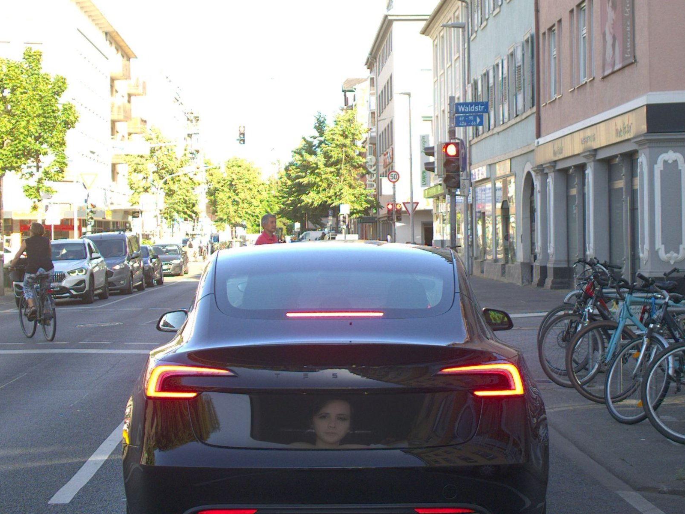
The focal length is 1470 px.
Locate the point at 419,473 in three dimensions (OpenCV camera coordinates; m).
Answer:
(0.30, 0.83, 5.66)

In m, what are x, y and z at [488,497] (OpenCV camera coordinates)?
(0.58, 0.94, 5.81)

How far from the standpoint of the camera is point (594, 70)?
34.2 metres

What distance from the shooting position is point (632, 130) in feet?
97.0

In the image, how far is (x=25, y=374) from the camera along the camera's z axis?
16.0 meters

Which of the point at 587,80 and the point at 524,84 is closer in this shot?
the point at 587,80

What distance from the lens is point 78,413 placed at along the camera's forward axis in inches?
493

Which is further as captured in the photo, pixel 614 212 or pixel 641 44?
pixel 614 212

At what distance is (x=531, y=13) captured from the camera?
142 ft

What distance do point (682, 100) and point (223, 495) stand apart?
74.8ft

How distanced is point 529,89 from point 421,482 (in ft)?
126

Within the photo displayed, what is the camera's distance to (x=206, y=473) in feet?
18.5

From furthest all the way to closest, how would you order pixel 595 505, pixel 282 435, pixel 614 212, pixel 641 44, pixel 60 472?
pixel 614 212 → pixel 641 44 → pixel 60 472 → pixel 595 505 → pixel 282 435

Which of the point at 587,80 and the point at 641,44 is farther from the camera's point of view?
the point at 587,80

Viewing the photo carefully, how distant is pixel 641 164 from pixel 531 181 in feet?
44.3

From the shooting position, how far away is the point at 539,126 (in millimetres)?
41932

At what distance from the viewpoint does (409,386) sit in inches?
223

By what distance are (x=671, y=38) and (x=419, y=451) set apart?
22.9 metres

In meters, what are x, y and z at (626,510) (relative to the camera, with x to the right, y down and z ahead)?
(1.55, 1.37, 8.02)

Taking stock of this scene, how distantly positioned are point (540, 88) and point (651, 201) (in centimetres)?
1477

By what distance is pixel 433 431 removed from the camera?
19.1 ft

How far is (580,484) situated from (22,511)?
129 inches

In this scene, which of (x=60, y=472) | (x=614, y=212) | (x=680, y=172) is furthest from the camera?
(x=614, y=212)
